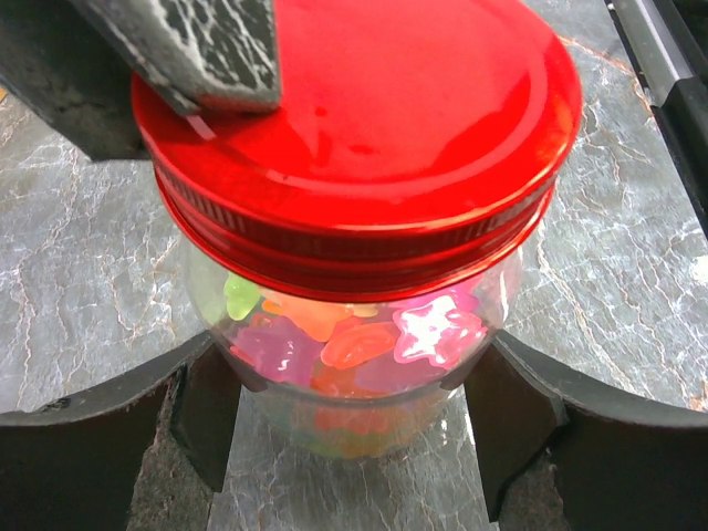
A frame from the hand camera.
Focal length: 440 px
depth reading for the spot at pixel column 395, row 412:
9.4 cm
the spot at pixel column 75, row 323 distance to camera:
19.4 cm
farther one between the spot at pixel column 658, row 251 and the spot at pixel column 486, row 250:
The spot at pixel column 658, row 251
viewer distance to the spot at pixel column 174, row 485:
8.7 cm
the spot at pixel column 284, row 328 observed depth:
7.1 cm
